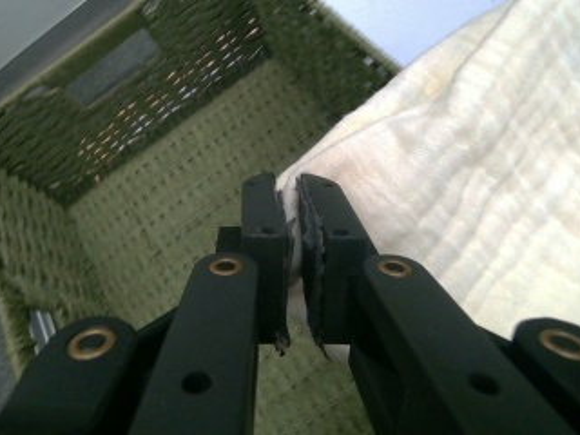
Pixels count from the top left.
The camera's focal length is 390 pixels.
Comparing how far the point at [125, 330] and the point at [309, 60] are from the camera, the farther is the point at [309, 60].
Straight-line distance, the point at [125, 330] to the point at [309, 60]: 280 millimeters.
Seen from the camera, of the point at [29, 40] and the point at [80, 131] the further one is the point at [29, 40].
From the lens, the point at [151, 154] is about 364 millimeters away.
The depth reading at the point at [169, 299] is 314 millimeters.
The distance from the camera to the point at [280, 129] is 343 millimeters.
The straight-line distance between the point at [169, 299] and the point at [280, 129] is 172 millimeters.
